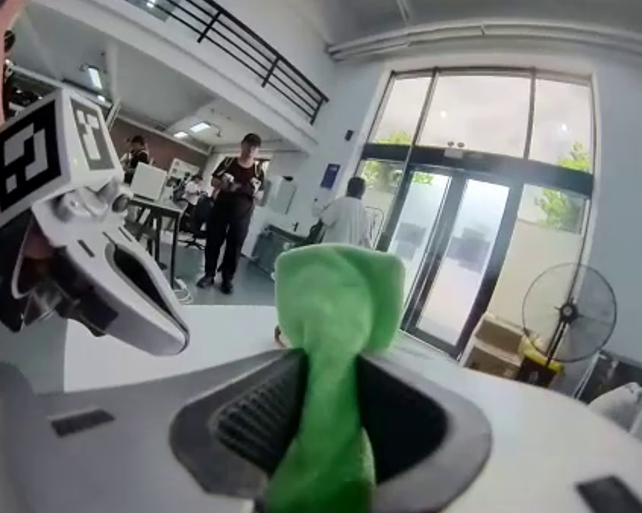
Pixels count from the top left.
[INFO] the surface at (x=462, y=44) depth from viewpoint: 2.4 m
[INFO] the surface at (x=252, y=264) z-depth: 4.0 m
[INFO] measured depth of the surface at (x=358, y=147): 3.7 m
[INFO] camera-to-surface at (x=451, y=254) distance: 2.7 m
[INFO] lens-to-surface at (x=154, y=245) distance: 2.0 m
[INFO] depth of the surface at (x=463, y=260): 2.6 m
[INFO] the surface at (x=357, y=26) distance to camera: 3.5 m
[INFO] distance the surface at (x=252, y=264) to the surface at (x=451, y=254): 3.2 m
